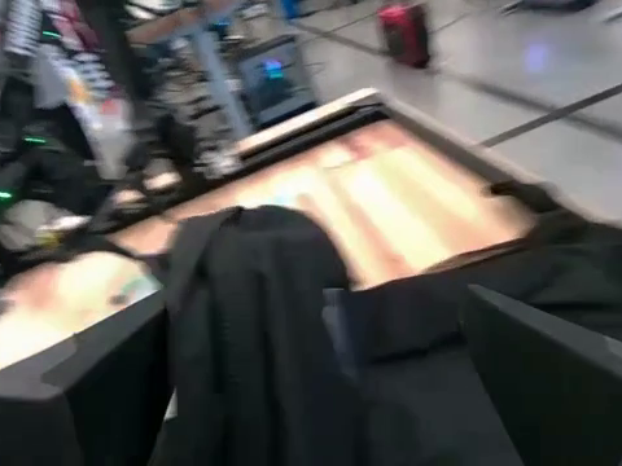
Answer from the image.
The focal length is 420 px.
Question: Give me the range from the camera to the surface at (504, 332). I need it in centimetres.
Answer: 9.0 centimetres

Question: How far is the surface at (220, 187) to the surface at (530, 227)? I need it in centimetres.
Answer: 51.1 centimetres

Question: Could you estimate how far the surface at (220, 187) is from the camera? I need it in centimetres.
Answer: 75.6 centimetres

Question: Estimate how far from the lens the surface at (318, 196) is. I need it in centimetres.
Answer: 62.1 centimetres

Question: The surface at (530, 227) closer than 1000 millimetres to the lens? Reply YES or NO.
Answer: YES

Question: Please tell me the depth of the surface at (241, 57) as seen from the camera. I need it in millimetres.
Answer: 3020 millimetres

